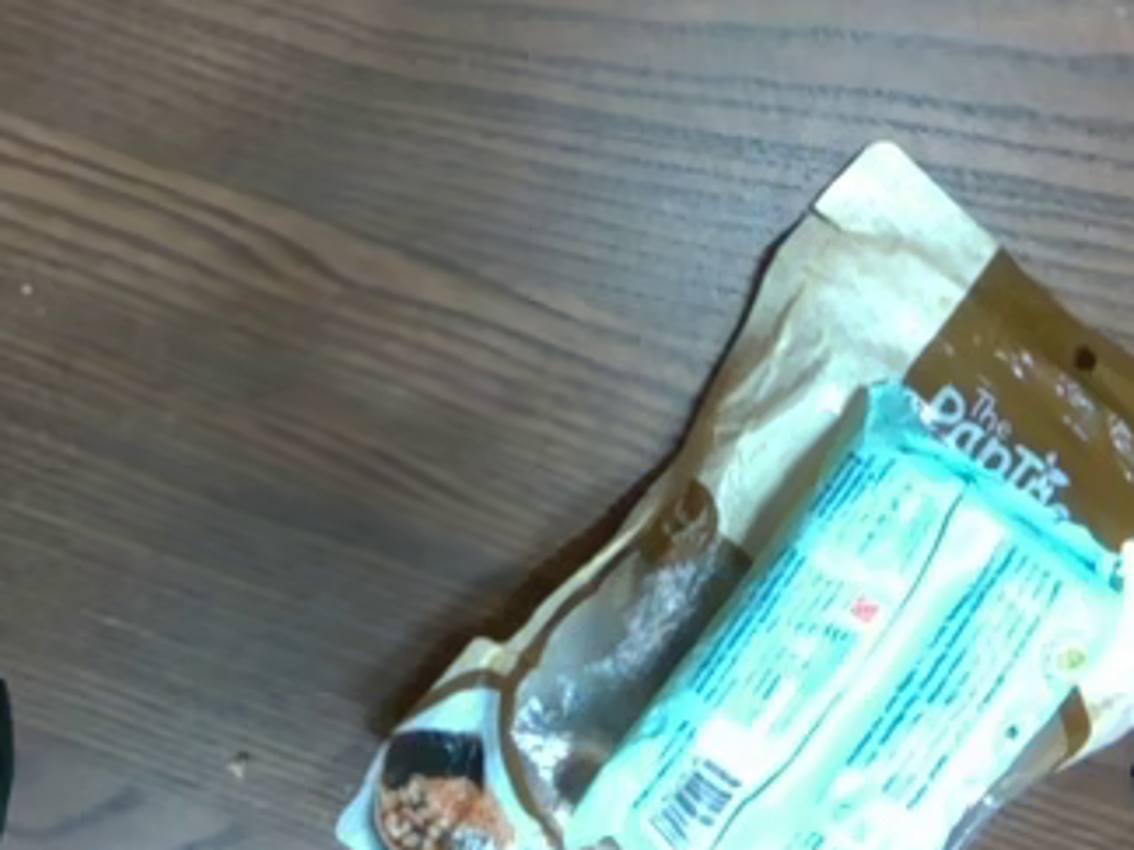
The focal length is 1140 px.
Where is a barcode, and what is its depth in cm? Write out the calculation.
Position in the image: (694, 809)
Edges: (669, 846), (723, 772)
Size in the image = √((723 − 669)² + (846 − 772)²) = 92 px
Actual size ≈ 2.2 cm
Depth = focal length × actual size / size in the image = 1140 × 2.2 / 92 = 27.3 cm
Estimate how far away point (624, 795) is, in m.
0.259
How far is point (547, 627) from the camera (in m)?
0.285
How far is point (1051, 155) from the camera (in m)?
0.299
